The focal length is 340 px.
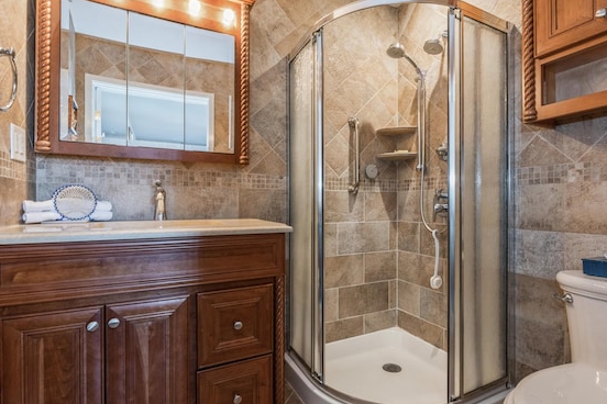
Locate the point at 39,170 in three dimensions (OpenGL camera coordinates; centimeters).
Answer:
(-119, 14, -161)

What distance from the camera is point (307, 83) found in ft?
6.36

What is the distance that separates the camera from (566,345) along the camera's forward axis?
1489 mm

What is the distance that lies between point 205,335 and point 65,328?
17.3 inches

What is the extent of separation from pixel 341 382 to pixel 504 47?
6.34 feet

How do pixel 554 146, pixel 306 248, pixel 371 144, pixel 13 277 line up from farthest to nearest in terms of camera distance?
pixel 371 144 > pixel 306 248 > pixel 554 146 > pixel 13 277

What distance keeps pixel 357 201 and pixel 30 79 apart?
70.2 inches

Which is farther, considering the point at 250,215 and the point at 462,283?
the point at 250,215

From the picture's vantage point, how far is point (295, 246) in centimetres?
207

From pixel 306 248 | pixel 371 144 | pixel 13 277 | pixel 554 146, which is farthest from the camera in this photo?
pixel 371 144

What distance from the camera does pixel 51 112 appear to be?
158 cm

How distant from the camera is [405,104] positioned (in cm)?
230

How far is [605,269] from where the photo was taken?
1.20m

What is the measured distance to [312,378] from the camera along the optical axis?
179 centimetres

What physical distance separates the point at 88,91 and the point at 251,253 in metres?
1.12

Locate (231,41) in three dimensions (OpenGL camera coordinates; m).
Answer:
(-0.40, 0.90, -1.94)

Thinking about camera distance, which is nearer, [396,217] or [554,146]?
[554,146]

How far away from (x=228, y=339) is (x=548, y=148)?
1642 mm

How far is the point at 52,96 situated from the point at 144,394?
4.36 feet

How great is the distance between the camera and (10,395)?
1.06 metres

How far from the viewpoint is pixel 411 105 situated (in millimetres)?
2237

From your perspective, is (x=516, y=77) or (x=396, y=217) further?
(x=396, y=217)

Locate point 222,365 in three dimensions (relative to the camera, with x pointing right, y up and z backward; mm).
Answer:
(-311, -634, -1349)
